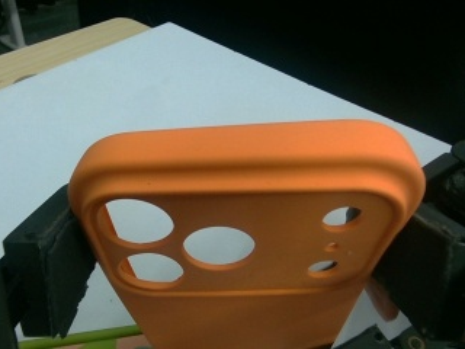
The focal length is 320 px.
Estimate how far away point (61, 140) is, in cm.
29.3
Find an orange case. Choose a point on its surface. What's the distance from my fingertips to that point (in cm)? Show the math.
Where the fingertips would meet: pixel (227, 192), depth: about 11.2 cm
Orange case: pixel (256, 178), depth: about 6.0 cm
Forward = object depth - fingertip depth = 6.0 - 11.2 = -5.2 cm
Right of the fingertips: about 0.0 cm
Down from the fingertips: about -0.6 cm
Total distance = sqrt(forward^2 + right^2 + down^2) = sqrt((-5.2)^2 + 0.0^2 + (-0.6)^2) = 5.2 cm
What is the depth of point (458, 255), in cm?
6.1
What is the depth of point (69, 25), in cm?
191.3
